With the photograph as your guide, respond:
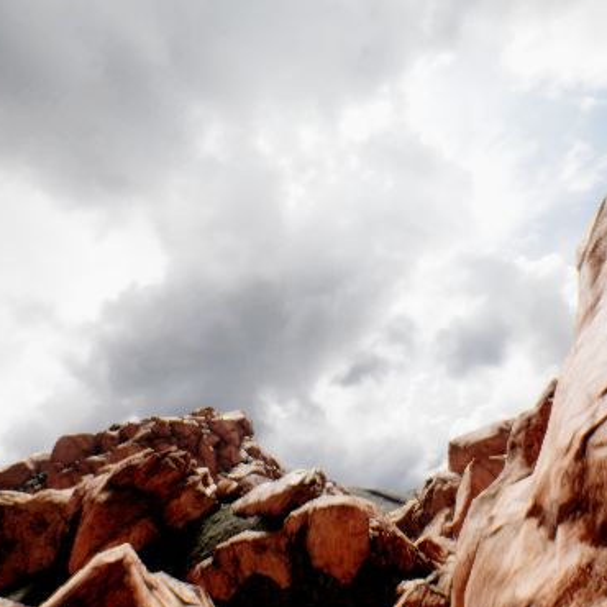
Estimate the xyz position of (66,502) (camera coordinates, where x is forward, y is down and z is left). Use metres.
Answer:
(66.40, 21.58, 25.74)

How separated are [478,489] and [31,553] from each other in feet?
162

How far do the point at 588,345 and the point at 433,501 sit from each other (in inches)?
2939

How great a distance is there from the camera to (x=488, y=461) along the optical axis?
223ft

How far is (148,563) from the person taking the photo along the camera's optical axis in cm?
4946

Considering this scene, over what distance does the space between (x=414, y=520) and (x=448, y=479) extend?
7.74 metres

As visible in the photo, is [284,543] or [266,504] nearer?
[284,543]

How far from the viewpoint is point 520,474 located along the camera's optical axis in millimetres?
18043

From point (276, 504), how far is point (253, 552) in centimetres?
435

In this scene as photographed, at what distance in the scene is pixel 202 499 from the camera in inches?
2096

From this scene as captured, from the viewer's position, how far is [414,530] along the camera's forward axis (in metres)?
78.9

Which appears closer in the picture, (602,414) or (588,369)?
(602,414)

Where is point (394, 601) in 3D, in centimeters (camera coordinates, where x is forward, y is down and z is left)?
(3551, 1854, -613)

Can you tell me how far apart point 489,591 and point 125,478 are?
2079 inches

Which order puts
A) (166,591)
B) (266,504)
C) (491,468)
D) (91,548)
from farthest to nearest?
(491,468) > (91,548) > (266,504) > (166,591)

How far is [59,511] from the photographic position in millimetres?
65803

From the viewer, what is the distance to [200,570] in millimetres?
43159

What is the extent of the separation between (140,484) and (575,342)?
52.0 m

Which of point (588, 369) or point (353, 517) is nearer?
point (588, 369)

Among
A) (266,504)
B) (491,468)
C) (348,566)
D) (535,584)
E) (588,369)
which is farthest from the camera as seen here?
(491,468)

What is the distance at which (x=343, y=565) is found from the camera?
38050 millimetres

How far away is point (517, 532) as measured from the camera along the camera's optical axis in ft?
31.4

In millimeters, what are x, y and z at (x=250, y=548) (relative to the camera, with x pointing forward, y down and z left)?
(41918, 17515, 3420)
